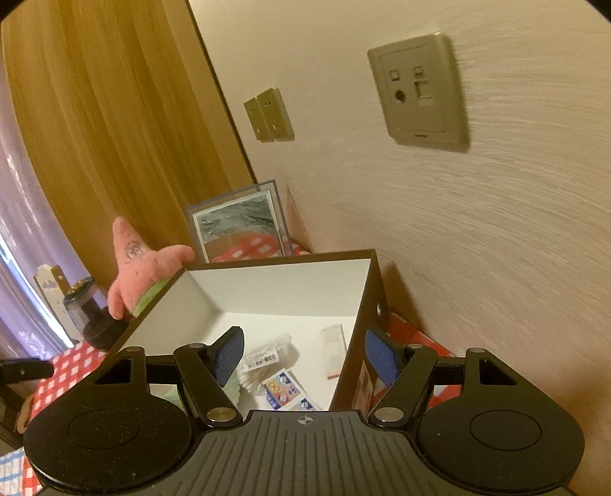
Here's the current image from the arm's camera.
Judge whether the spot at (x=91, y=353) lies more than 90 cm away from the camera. Nope
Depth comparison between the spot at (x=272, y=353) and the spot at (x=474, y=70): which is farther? The spot at (x=272, y=353)
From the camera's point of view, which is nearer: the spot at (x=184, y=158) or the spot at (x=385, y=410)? The spot at (x=385, y=410)
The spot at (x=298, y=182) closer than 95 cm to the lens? Yep
